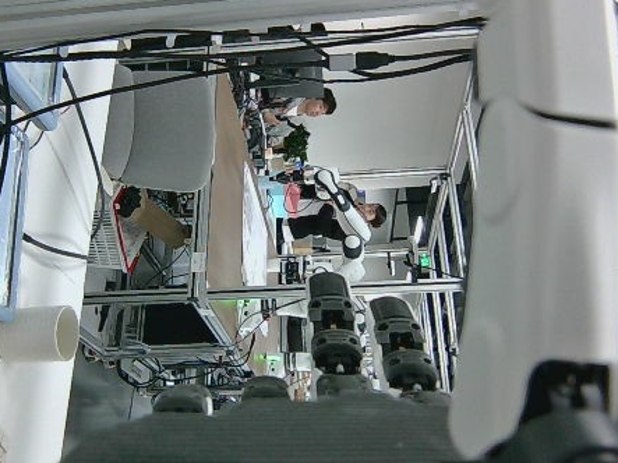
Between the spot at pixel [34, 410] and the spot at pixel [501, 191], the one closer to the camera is the spot at pixel [501, 191].
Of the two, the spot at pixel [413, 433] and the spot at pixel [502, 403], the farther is the spot at pixel [413, 433].
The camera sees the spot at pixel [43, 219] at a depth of 43.2 inches.
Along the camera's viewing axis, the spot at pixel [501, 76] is 5.4 inches out.
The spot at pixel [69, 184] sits 47.4 inches from the camera.
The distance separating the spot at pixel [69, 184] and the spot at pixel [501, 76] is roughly 46.4 inches.
